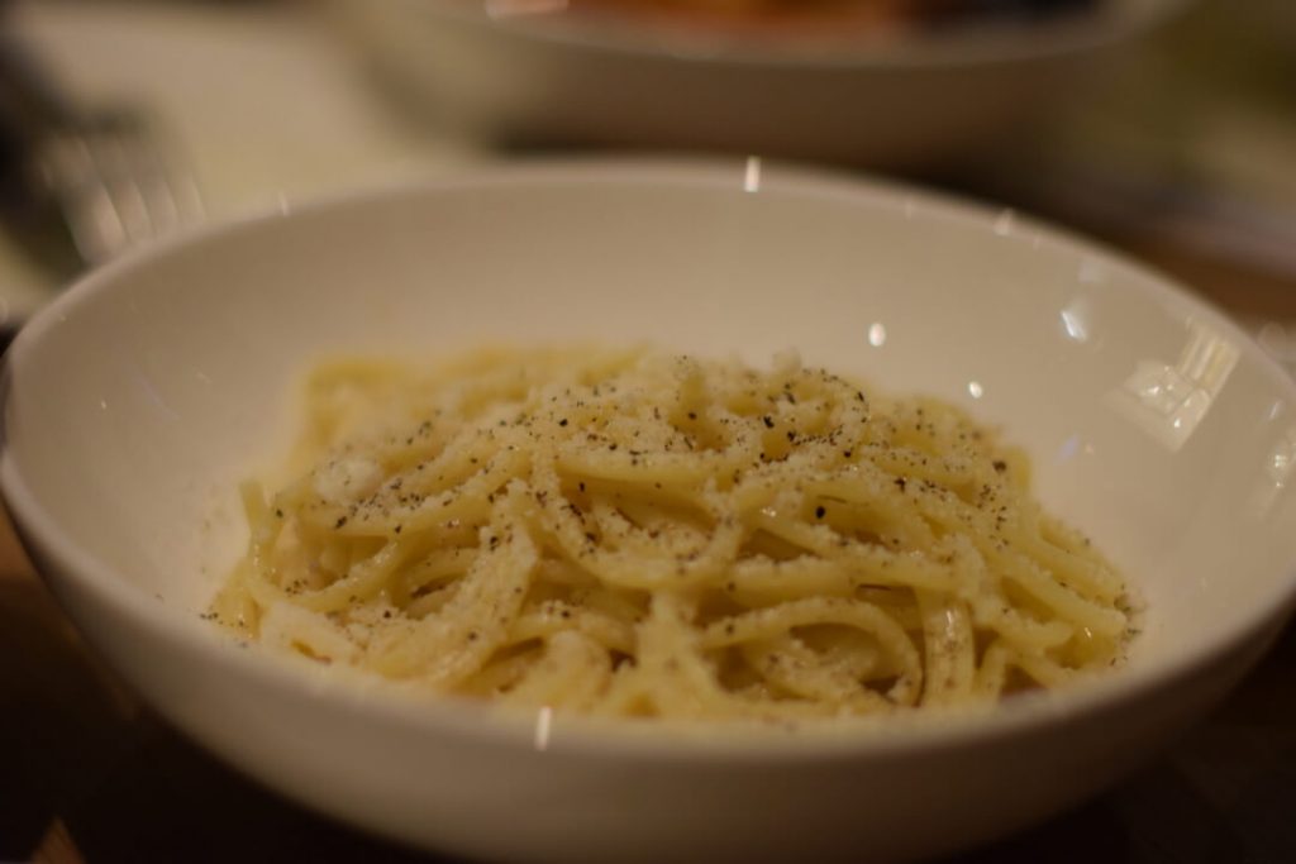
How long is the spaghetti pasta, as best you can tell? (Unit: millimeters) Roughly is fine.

140 millimetres.

